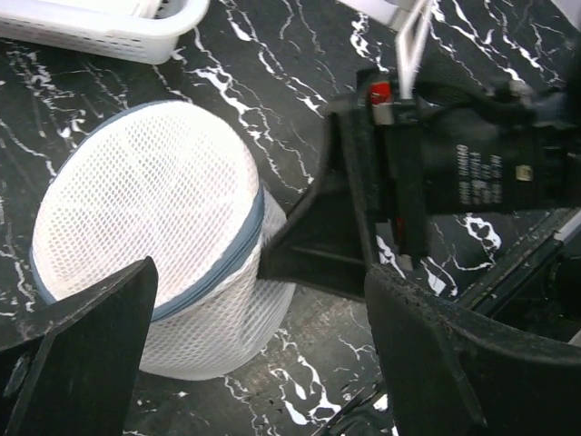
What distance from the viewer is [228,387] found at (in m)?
0.324

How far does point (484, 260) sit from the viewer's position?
40.0 cm

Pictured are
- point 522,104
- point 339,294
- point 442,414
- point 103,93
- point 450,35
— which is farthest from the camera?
point 450,35

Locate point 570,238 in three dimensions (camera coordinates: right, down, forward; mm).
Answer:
(290, 21, 424)

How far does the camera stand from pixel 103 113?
1.131ft

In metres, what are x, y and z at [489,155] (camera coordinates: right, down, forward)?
(0.087, -0.027, 0.178)

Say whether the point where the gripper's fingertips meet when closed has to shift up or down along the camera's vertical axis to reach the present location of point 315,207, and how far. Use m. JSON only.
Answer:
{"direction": "up", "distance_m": 0.025}

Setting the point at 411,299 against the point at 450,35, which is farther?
the point at 450,35

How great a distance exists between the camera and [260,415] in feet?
1.069

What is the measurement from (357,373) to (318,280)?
0.176m

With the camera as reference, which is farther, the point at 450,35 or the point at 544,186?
the point at 450,35

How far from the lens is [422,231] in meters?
0.189

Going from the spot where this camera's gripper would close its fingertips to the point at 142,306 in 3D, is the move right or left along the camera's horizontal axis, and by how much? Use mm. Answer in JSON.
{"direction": "left", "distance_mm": 38}

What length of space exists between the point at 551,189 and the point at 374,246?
0.260 ft

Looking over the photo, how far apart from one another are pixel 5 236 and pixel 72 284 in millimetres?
172

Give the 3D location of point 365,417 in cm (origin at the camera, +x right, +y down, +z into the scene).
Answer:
(6.5, 17.5, 34.6)

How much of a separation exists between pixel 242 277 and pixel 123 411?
0.328 feet

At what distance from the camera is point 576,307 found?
0.382 meters

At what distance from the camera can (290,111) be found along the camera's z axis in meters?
0.386

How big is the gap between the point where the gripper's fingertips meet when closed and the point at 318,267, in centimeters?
7.0

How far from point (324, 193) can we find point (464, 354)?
0.119 metres

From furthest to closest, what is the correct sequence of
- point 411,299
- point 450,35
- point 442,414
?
point 450,35, point 411,299, point 442,414

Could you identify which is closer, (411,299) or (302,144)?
(411,299)

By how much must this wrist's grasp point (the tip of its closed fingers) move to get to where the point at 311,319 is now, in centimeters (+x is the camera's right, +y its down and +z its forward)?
(3.1, 7.0, 20.3)

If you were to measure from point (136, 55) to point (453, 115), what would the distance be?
0.275 meters

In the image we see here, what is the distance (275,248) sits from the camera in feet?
0.708

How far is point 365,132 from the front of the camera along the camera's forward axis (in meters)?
0.162
